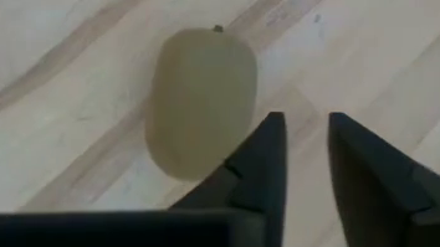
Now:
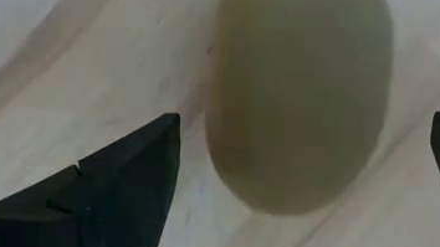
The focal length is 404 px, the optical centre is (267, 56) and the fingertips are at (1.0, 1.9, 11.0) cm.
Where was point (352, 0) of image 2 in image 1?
[232, 55]
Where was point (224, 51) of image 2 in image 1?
[160, 81]
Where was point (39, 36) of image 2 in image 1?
[49, 57]
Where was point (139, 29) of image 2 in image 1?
[110, 61]
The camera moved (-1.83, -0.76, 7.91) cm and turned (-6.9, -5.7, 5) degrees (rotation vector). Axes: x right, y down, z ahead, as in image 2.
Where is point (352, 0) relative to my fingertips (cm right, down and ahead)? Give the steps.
Match in image 1: (232, 55)
Lens distortion: small
With the camera's turn undone = (232, 55) rotated by (6.9, 5.7, -5) degrees = (270, 8)
Disparity in x = 270 − 352 = -82 px
Pixels from centre = 270 − 267 = 3 px
Depth = (focal length × move right − pixels from centre × move ahead) ÷ disparity = (404 × (-1.83) − 3 × 7.91) ÷ (-82) = (-739.32 − 23.73) ÷ (-82) = -763.05 ÷ (-82) = 9.3 cm
Right of the camera = (x − centre x) × depth ÷ focal length = (352 − 267) × 9.3 ÷ 404 = 2.0 cm
Down from the camera = (y − centre y) × depth ÷ focal length = (0 − 56) × 9.3 ÷ 404 = -1.3 cm
Offset = (right, down, depth) − fingertips = (2.0, -1.3, 9.3) − (1.0, 1.9, 11.0) = (1.0, -3.2, -1.7) cm
Is that point where the fingertips would close? no
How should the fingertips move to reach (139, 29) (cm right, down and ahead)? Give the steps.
Match in image 1: (110, 61)
Lens distortion: small, but the shift is too small to rely on once the turn is undone
Depth by eye ≈ 12.3 cm
Right of the camera = (x − centre x) × depth ÷ focal length = (139 − 267) × 12.3 ÷ 404 = -3.9 cm
Down from the camera = (y − centre y) × depth ÷ focal length = (29 − 56) × 12.3 ÷ 404 = -0.8 cm
Offset = (right, down, depth) − fingertips = (-3.9, -0.8, 12.3) − (1.0, 1.9, 11.0) = (-4.9, -2.7, 1.3) cm
Is that point where the fingertips would close? no
